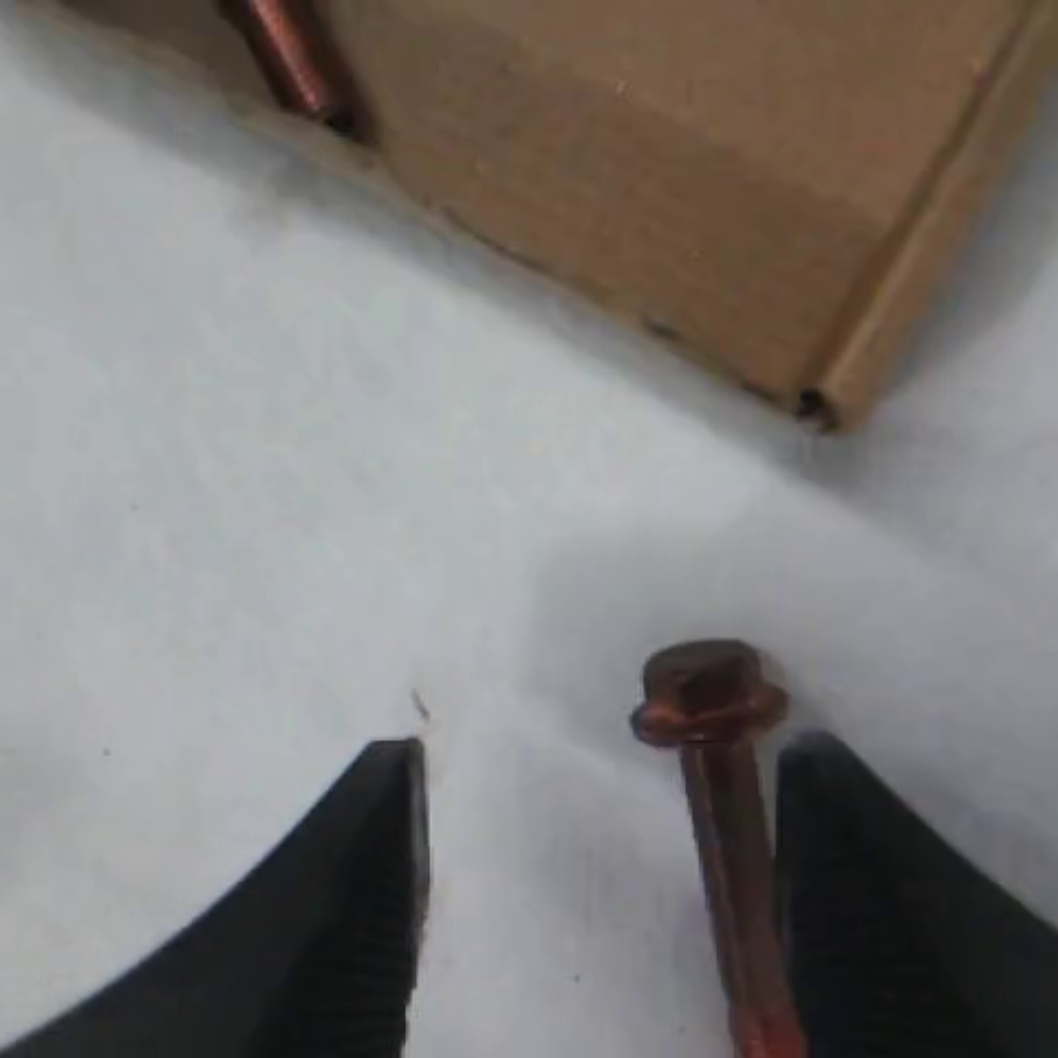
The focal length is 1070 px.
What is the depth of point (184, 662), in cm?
16.3
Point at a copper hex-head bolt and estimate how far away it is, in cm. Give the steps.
Location: (724, 838)
Opposite edges: (706, 640), (723, 990)
Size in pixels = √((723 − 706)² + (990 − 640)²) = 350 px
Real size ≈ 4.8 cm
Distance = focal length × real size ÷ size in pixels = 1070 × 4.8 ÷ 350 = 14.7 cm
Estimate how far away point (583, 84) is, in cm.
14.6
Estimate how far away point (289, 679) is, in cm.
16.1
